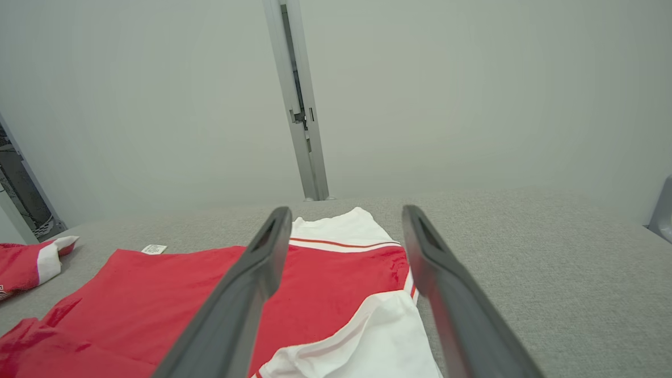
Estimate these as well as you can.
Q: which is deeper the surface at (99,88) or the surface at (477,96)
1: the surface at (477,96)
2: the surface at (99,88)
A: 2
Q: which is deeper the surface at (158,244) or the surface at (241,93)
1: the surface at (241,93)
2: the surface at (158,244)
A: 1
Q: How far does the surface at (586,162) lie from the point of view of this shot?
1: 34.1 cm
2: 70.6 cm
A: 2
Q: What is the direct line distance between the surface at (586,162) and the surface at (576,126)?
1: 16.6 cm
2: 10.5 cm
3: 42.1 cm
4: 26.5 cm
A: 2
